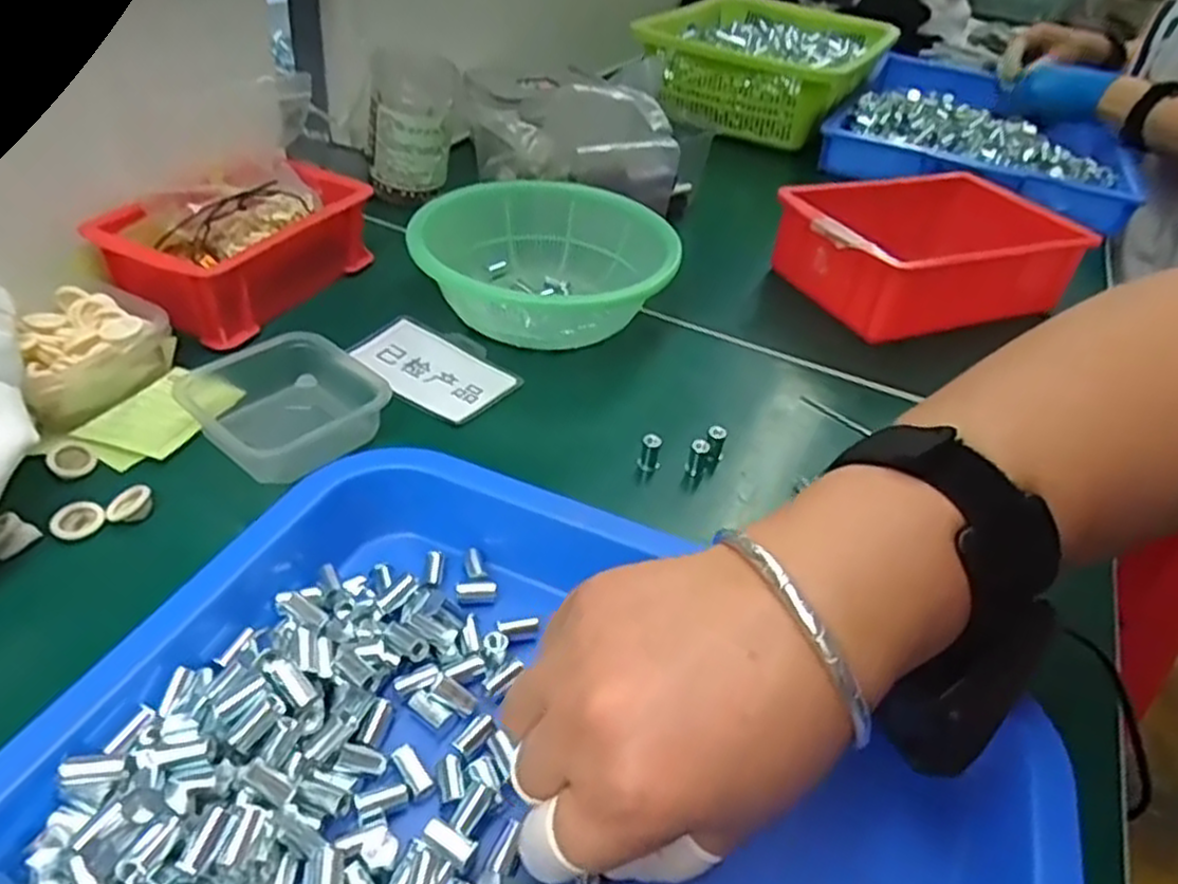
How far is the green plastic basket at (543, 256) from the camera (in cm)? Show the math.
Edges: (407, 251), (683, 251)
Real span: about 17.8 cm
Span in pixels = 683 - 407 = 276 px
Focal length: about 790 px
Distance = focal length * real span / span in pixels = 790 * 17.8 / 276 = 50.9 cm
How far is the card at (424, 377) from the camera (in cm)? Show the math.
Edges: (349, 352), (519, 383)
Real span: about 10.0 cm
Span in pixels = sqrt((519 - 349)^2 + (383 - 352)^2) = 173 px
Distance = focal length * real span / span in pixels = 790 * 10.0 / 173 = 45.7 cm
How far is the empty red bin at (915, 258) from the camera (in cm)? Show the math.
Edges: (772, 268), (1100, 243)
Real span: about 24.2 cm
Span in pixels = sqrt((1100 - 772)^2 + (268 - 243)^2) = 329 px
Distance = focal length * real span / span in pixels = 790 * 24.2 / 329 = 58.1 cm
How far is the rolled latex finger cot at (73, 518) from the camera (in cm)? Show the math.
Edges: (51, 534), (103, 508)
Real span: about 2.5 cm
Span in pixels = sqrt((103 - 51)^2 + (534 - 508)^2) = 58 px
Distance = focal length * real span / span in pixels = 790 * 2.5 / 58 = 34.1 cm
